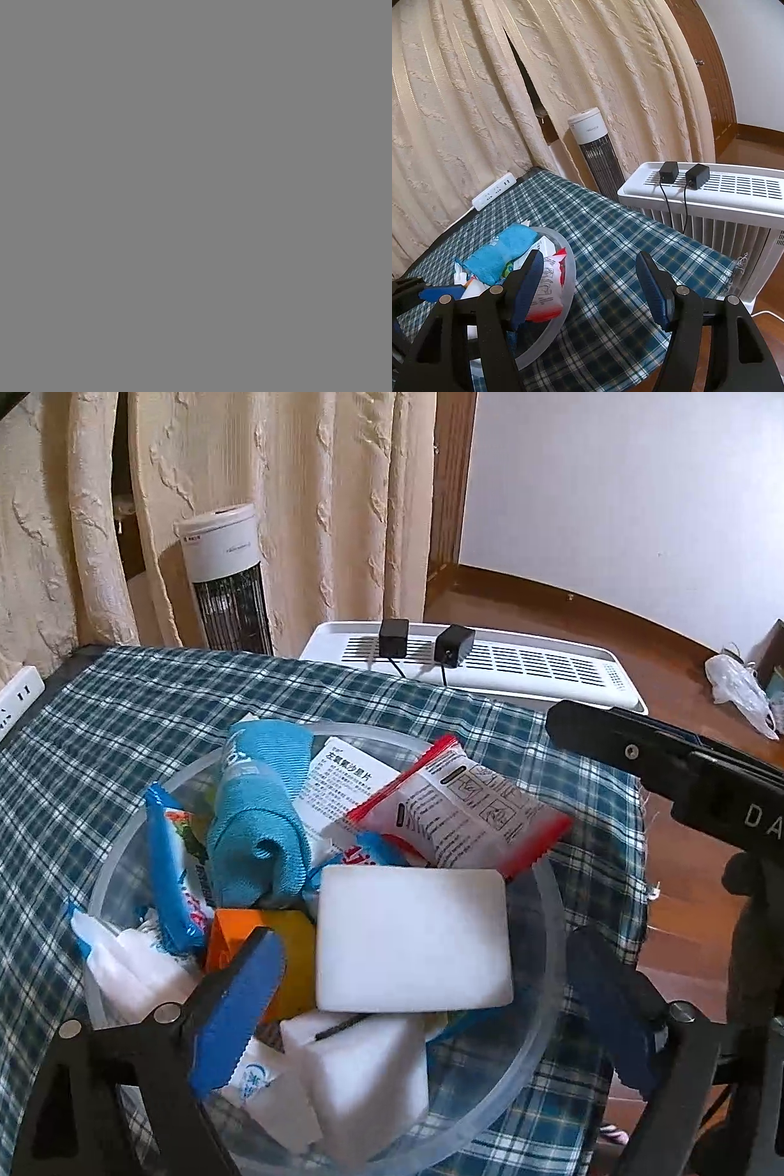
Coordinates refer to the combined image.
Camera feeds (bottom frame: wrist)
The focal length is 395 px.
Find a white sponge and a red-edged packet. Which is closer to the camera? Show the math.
White sponge: pixel (412, 939), depth ≈ 11.2 cm
Red-edged packet: pixel (463, 812), depth ≈ 15.9 cm
Depths: 11.2 < 15.9
Answer: white sponge
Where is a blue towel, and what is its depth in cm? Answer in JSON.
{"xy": [258, 821], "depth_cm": 12.3}
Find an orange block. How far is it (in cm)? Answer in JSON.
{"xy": [297, 957], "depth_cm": 12.6}
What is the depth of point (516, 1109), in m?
0.136
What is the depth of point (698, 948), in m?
0.933
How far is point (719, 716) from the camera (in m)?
1.752
